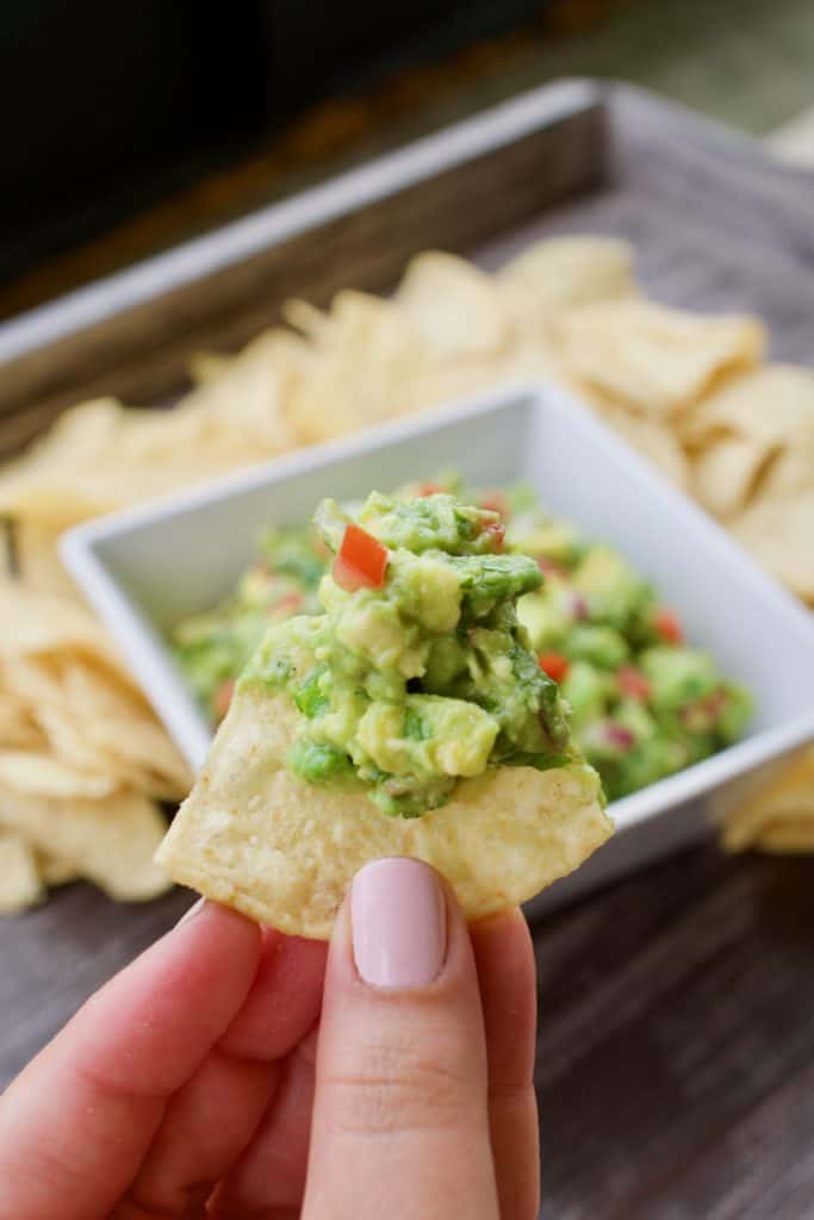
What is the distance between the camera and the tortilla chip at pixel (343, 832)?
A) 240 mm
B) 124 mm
A
